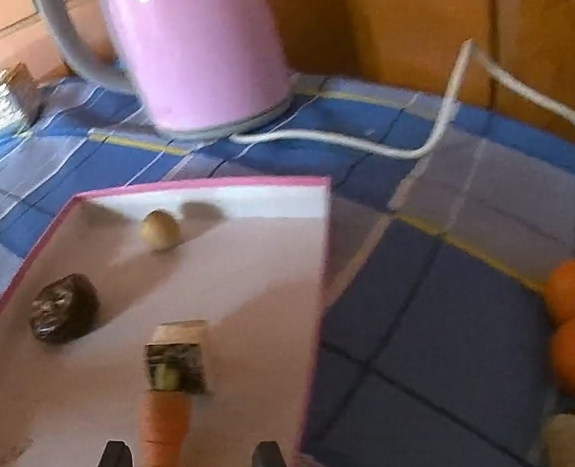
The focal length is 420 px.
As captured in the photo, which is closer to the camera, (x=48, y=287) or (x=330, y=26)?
(x=48, y=287)

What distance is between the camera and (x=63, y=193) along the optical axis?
0.362 metres

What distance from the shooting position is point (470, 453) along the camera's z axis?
158mm

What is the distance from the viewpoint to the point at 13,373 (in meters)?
0.200

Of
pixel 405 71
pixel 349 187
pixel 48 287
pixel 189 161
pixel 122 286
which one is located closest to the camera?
pixel 48 287

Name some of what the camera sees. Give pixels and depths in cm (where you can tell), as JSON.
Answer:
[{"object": "pink electric kettle", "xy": [180, 1], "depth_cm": 30.2}, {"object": "pink-rimmed shallow box", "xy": [307, 340]}, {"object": "dark round fruit", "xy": [62, 310], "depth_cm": 20.6}, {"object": "carrot", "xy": [163, 445], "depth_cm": 14.4}, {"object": "small tan ball", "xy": [160, 230], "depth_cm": 25.3}]

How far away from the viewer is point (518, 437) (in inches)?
6.32

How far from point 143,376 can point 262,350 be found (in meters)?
0.062

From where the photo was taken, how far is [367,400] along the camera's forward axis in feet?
0.592

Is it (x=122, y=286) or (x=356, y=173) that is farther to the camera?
(x=356, y=173)

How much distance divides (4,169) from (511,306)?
56.8 cm

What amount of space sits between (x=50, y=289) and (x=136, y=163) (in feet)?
0.598

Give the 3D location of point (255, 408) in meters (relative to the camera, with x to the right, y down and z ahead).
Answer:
(-0.013, 0.077, 0.175)

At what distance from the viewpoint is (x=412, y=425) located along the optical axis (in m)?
0.170

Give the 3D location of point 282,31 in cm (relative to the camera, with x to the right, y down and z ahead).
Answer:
(0.7, -25.5, 48.4)

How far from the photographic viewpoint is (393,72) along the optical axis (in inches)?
17.50

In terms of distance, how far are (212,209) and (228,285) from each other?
6.7 cm

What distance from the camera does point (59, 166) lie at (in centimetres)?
41.3
